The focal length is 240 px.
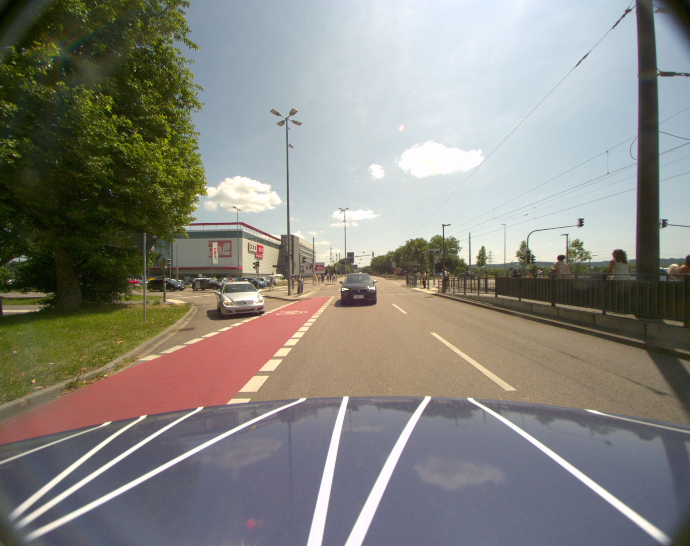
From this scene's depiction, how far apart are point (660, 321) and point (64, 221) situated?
1950 centimetres

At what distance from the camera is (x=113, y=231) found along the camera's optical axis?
10106mm

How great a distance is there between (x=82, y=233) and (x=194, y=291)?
2161cm

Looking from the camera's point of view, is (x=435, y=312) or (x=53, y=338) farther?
(x=435, y=312)

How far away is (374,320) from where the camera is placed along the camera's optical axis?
8780 mm

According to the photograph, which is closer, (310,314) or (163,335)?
(163,335)

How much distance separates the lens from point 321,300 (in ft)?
52.6

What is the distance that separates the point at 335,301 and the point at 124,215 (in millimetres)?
10909

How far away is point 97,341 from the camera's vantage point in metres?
5.97

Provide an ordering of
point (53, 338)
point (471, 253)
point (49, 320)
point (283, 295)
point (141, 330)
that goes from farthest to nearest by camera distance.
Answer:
point (471, 253) > point (283, 295) > point (49, 320) > point (141, 330) > point (53, 338)

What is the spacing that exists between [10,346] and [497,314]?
13.3 meters

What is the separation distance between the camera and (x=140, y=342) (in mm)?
6173

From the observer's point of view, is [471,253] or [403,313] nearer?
[403,313]

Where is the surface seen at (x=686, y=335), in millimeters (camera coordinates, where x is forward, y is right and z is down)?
(4250, 5976, 1040)

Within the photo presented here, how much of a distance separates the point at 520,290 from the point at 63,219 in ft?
60.7

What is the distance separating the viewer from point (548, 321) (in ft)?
23.1

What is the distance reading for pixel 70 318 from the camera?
9.29 metres

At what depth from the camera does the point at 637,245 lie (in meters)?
5.18

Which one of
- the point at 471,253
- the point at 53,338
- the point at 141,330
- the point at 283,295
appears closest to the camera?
the point at 53,338

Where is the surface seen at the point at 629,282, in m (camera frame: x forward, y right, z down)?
(5.11, 5.98, 0.15)

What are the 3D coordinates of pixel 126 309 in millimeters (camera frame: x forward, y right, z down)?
(11850, -10777, 1644)

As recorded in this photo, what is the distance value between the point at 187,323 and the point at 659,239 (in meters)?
13.7

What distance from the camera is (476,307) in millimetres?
10366
